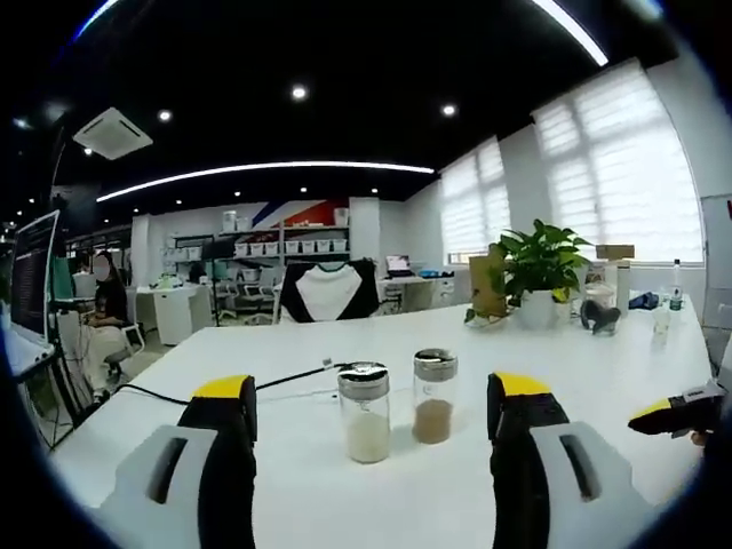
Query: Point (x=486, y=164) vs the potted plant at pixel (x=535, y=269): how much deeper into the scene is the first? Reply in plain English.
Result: 222 cm, approximately.
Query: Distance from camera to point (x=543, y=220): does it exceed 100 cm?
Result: yes
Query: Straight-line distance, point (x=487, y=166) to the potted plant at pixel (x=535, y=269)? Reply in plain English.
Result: Estimated: 285 cm.
